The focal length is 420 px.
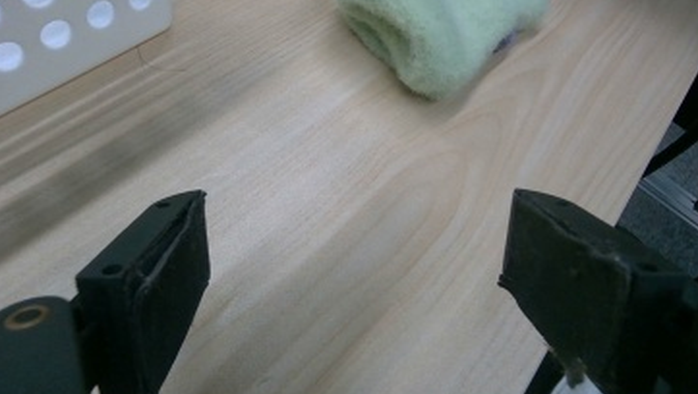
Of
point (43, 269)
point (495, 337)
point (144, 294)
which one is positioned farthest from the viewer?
point (495, 337)

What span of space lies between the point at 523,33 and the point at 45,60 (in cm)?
20.9

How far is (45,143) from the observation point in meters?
0.12

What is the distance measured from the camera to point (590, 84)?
210 millimetres

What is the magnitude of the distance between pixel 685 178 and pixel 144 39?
4.780ft

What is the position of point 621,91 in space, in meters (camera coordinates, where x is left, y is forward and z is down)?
(-0.135, 0.214, -0.053)

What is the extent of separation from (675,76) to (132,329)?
28.0 cm

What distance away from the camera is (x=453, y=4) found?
17.3cm

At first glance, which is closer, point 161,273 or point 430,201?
point 161,273

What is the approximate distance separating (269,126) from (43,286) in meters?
0.08

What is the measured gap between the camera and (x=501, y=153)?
0.17 meters

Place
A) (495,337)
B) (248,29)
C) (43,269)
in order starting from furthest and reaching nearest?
(248,29)
(495,337)
(43,269)

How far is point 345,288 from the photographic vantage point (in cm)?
13.0

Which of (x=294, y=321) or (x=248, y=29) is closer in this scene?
(x=294, y=321)

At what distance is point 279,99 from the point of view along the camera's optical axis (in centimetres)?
15.7

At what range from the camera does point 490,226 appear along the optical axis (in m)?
0.16

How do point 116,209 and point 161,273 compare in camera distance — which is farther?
point 116,209

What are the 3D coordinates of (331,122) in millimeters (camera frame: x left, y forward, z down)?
(7, 158, -28)

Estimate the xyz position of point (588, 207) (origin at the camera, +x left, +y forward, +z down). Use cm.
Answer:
(-9.5, 17.2, 0.4)

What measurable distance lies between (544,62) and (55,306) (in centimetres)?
21.9

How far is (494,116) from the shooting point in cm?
18.2

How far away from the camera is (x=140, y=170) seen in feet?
0.42

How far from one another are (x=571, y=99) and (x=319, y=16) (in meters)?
0.12
